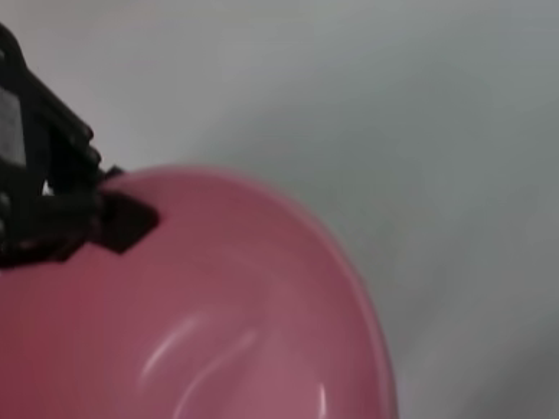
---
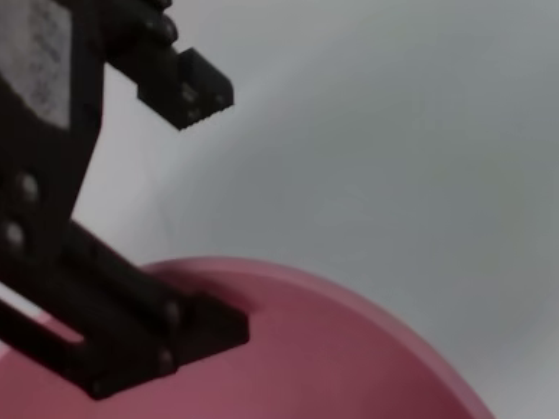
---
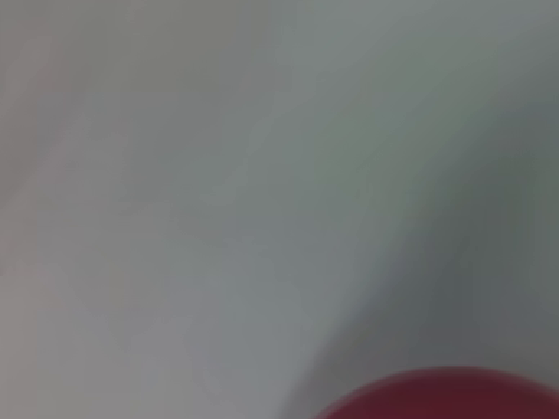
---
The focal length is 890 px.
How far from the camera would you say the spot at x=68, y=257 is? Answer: Roughly 0.313 meters
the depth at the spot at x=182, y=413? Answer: Roughly 0.293 meters
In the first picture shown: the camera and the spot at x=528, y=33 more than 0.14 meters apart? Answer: Yes
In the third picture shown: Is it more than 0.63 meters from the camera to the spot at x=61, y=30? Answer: No
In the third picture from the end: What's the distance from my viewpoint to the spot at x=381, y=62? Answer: Roughly 0.321 meters
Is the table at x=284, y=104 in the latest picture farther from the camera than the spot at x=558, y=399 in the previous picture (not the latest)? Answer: Yes
